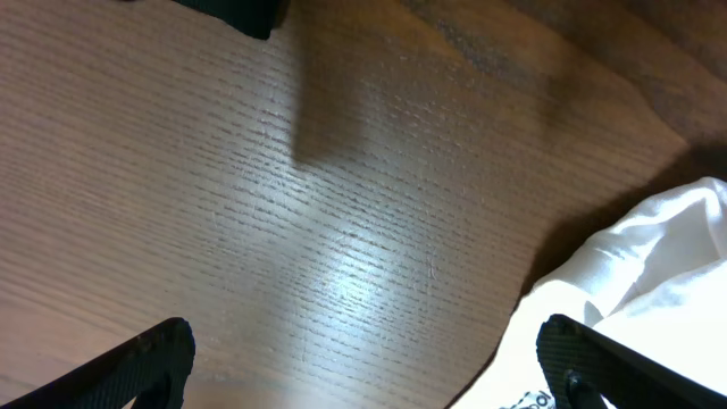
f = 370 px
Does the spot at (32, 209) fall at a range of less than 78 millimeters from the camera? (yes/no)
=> No
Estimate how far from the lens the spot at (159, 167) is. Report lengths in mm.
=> 143
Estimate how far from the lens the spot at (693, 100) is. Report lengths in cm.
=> 12.0
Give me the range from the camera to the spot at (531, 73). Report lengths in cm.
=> 11.9
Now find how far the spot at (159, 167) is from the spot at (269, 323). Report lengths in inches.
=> 3.4
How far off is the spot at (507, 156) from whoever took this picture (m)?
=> 0.132
